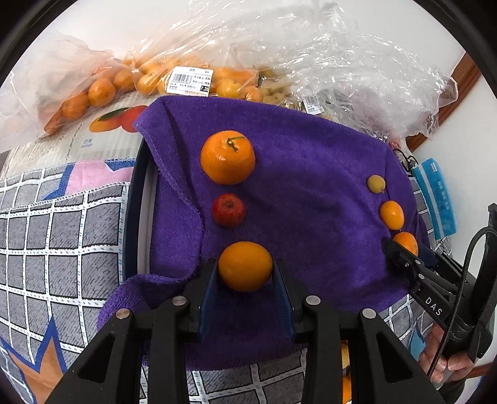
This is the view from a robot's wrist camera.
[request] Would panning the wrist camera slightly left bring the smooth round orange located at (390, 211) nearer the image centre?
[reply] no
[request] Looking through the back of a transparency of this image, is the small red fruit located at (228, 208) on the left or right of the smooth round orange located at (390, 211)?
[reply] right
